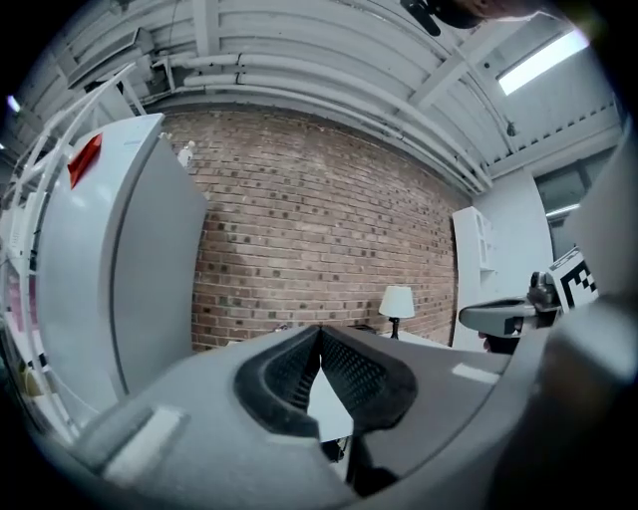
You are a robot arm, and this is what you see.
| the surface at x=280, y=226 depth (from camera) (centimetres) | 87.9 |
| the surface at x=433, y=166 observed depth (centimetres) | 152.6 |
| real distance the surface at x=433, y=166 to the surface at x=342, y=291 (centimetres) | 199.9 |
